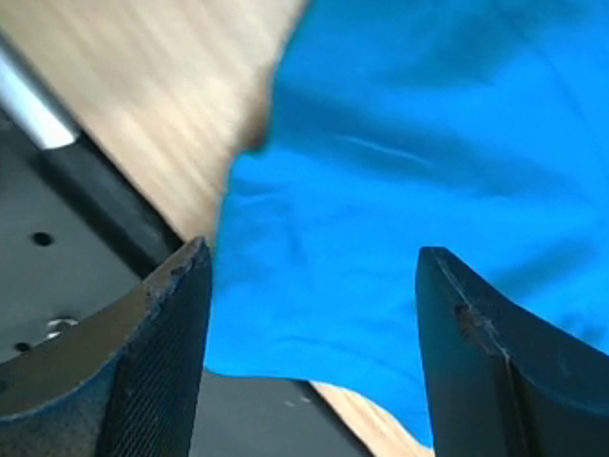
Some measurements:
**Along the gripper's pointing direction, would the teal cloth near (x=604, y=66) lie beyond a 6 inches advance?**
no

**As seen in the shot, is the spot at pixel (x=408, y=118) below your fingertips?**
no

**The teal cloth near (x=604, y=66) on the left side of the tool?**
no

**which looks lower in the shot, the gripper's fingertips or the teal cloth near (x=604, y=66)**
the gripper's fingertips

